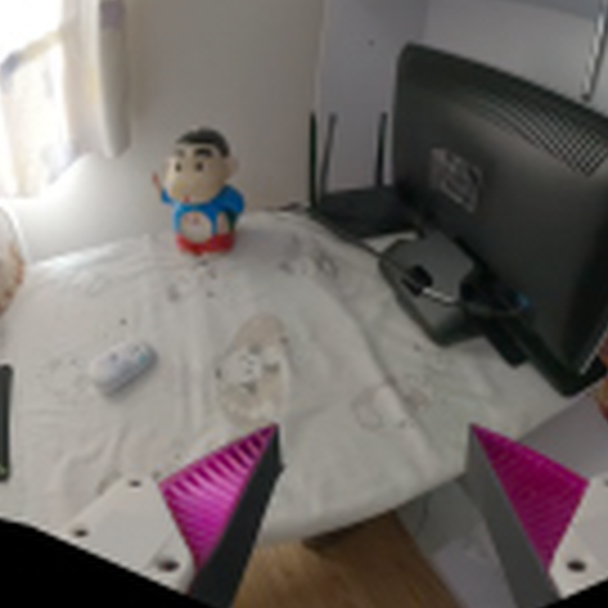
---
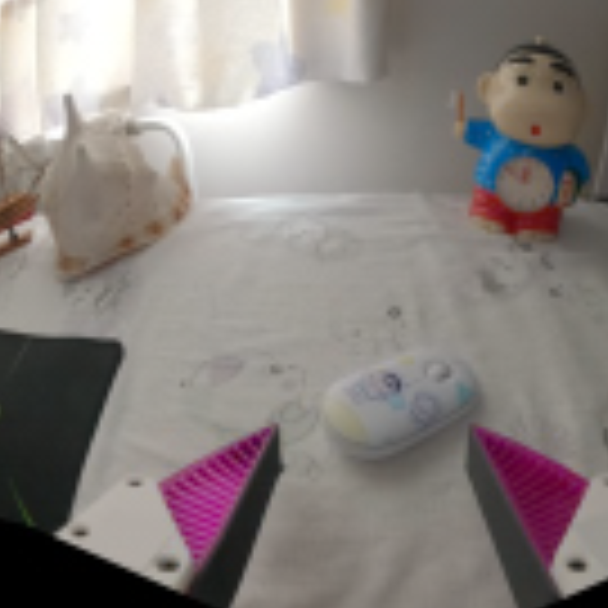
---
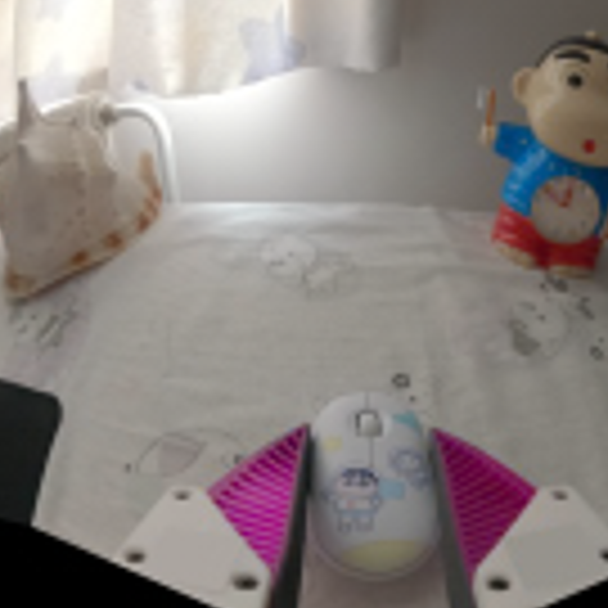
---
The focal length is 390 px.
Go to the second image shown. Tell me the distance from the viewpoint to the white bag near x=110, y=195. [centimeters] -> Approximately 37.7 cm
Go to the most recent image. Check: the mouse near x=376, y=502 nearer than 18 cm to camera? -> Yes
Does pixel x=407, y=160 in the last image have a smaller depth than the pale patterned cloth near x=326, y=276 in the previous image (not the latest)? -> No
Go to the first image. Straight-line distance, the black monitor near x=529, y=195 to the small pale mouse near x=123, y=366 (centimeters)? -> Approximately 56.4 cm
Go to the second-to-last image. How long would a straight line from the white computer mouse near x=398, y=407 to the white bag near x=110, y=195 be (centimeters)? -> Approximately 35.5 cm
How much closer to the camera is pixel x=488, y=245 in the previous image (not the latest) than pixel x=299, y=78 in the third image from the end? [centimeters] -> 47.7 cm
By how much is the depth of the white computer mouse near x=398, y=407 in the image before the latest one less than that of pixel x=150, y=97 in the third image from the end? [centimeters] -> 56.4 cm
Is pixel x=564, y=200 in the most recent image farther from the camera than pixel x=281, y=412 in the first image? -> No
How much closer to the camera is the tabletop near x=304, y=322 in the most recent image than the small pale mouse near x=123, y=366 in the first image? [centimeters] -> 21.9 cm
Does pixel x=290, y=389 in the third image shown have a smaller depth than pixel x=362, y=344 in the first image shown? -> Yes
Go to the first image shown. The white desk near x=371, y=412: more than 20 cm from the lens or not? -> Yes
